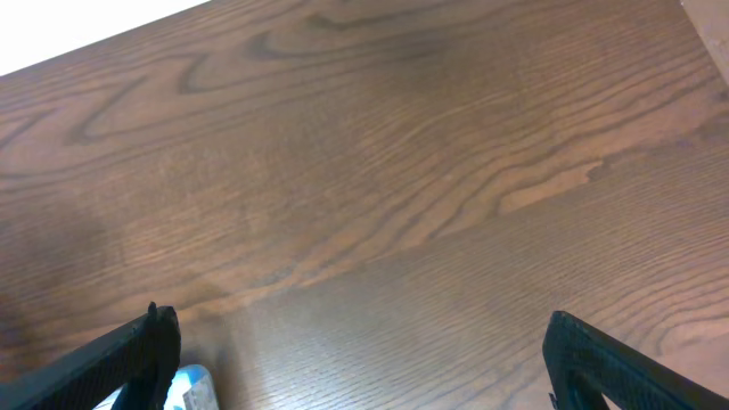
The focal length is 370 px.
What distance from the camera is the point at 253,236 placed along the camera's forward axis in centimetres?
39.2

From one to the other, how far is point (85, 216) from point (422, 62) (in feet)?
1.344

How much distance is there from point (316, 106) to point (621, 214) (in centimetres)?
34.1

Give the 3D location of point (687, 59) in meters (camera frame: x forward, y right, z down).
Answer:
(0.397, 0.354, -0.156)

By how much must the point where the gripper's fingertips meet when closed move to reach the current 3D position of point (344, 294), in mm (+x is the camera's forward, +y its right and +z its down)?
(284, -17, 58)

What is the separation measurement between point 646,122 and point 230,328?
48.8cm

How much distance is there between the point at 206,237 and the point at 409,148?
9.33 inches

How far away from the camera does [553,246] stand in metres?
0.376

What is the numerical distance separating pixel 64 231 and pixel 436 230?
15.98 inches

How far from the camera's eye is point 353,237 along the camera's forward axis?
15.22 inches

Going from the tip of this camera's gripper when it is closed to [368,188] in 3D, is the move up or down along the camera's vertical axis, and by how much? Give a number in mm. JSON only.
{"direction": "up", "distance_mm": 51}

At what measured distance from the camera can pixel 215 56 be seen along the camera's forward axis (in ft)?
1.390

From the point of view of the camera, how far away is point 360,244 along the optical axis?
38.5cm

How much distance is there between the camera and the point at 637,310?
1.193 ft

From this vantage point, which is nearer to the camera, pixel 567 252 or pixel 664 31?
pixel 567 252

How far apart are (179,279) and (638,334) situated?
46.9 centimetres

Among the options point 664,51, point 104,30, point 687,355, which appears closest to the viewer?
point 687,355

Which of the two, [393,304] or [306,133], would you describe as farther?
[306,133]

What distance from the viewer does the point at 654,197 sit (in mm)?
378

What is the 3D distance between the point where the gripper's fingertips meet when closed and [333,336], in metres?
0.298

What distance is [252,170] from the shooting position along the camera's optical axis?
0.403m

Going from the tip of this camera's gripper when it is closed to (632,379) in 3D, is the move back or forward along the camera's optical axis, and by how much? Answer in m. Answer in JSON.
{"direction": "back", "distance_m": 0.030}

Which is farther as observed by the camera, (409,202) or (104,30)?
(104,30)

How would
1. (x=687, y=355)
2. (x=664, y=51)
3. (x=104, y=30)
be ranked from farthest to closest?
1. (x=104, y=30)
2. (x=664, y=51)
3. (x=687, y=355)

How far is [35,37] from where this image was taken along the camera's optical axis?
418 mm

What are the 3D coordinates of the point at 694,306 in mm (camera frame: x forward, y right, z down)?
(362, 329, 102)

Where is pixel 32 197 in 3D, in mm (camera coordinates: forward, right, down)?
(410, -369, -7)
